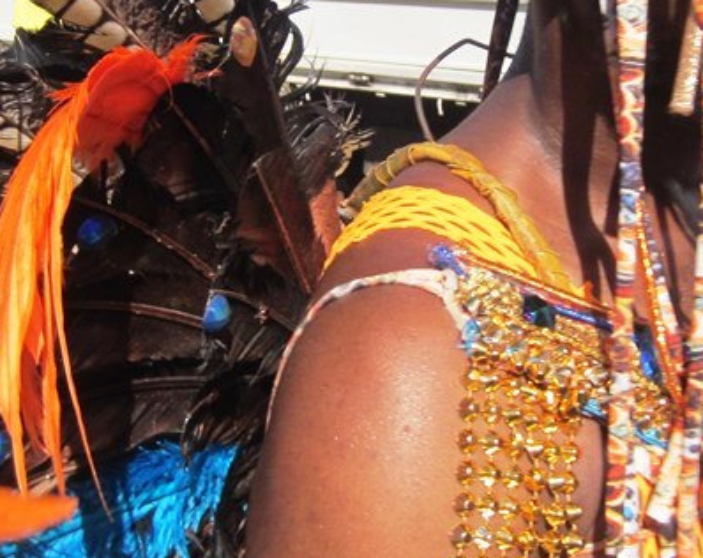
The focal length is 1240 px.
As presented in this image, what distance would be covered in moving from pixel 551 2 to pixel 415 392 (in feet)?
1.57

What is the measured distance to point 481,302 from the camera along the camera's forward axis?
1137 mm

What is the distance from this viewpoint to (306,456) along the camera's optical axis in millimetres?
1071

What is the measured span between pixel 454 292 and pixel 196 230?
43cm

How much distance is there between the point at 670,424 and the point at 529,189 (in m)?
0.29

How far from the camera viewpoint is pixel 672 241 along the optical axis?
1366 mm

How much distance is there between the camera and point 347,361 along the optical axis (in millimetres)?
1098

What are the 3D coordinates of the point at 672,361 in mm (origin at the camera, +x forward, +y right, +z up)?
(1246, 320, -81)

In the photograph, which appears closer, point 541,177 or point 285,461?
point 285,461

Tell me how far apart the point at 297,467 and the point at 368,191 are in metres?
0.49

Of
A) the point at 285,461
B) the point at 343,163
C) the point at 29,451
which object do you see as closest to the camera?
the point at 285,461

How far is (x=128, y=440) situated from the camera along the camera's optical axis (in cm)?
143

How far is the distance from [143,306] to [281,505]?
1.38ft

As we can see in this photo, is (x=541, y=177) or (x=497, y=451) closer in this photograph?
(x=497, y=451)

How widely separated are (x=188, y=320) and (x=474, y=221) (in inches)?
16.0

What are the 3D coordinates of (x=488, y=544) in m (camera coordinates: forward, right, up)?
(1.08, 0.12, -0.23)

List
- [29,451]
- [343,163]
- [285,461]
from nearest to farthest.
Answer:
1. [285,461]
2. [29,451]
3. [343,163]

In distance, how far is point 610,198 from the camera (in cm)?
133

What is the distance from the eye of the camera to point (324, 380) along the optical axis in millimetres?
1096

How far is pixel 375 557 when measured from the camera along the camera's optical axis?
1058 millimetres

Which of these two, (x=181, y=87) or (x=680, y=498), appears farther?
(x=181, y=87)

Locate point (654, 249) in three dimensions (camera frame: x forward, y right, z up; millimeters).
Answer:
(1288, 315, 31)

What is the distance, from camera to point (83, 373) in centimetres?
137
